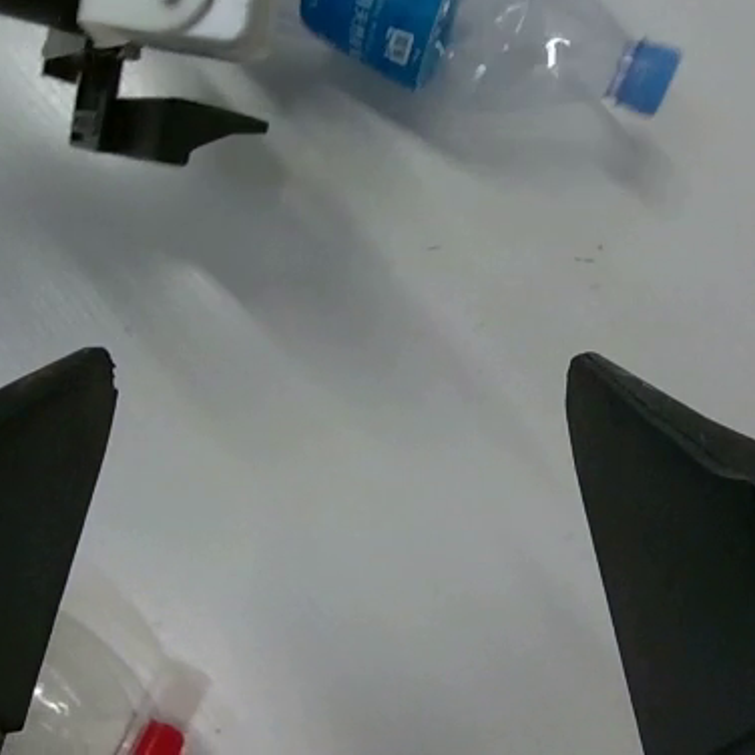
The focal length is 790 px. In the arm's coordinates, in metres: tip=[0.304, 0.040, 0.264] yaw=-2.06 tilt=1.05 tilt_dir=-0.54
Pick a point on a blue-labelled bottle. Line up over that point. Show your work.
Blue-labelled bottle: pixel (462, 27)
Spot straight below the gripper: (315, 393)
Offset right in the picture ≈ 0.068 m
Offset up in the picture ≈ 0.174 m
Picture right, in the arm's axes = (cos(yaw), sin(yaw)) = (cos(-2.06), sin(-2.06)) = (-0.470, -0.883)
Picture up, in the arm's axes = (-sin(yaw), cos(yaw)) = (0.883, -0.470)
Move = offset right × picture right + offset up × picture up = 0.068 × (-0.470, -0.883) + 0.174 × (0.883, -0.470) = (0.122, -0.142) m
Target = tip + move = (0.304, 0.040) + (0.122, -0.142) = (0.426, -0.102) m
Distance to move = √(0.122² + (-0.142)²) = 0.187 m
Lined up to begin with (within 0.02 m)? 0.187 ≥ 0.02, so no
